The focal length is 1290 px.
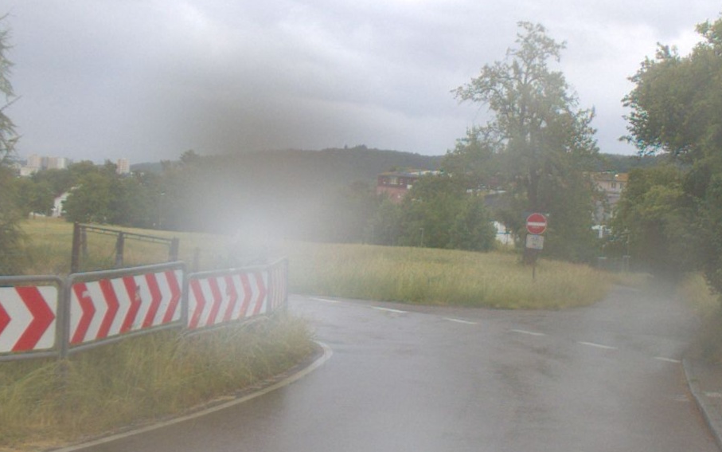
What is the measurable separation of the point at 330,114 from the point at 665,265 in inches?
1451

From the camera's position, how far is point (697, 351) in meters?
24.0

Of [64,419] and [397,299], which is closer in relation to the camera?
[64,419]

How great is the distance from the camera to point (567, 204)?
58096mm

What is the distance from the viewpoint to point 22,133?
2356 cm

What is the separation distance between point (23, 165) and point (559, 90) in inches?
1471

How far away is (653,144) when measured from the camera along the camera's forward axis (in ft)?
91.8

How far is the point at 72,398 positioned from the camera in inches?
437

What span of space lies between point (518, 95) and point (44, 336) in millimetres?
47056

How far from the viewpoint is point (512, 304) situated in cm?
3499

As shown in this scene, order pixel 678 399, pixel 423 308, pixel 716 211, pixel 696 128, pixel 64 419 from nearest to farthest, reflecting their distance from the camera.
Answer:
pixel 64 419 < pixel 678 399 < pixel 716 211 < pixel 696 128 < pixel 423 308

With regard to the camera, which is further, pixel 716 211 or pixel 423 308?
pixel 423 308

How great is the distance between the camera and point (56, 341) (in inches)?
427

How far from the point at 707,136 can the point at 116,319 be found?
15.4 metres

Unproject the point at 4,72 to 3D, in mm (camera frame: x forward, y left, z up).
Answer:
(23116, 6306, 2581)

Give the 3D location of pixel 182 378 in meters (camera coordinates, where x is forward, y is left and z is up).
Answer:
(12.91, 1.78, -1.45)

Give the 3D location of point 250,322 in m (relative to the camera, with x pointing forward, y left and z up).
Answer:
(15.13, 1.29, -1.08)

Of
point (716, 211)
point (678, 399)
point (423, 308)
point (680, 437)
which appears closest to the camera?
point (680, 437)

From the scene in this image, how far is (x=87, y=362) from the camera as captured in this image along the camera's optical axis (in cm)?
1147

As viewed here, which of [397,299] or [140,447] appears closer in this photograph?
[140,447]

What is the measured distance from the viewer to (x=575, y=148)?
55295 mm

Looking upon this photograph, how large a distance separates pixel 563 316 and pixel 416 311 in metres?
4.63

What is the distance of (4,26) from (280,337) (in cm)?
1059
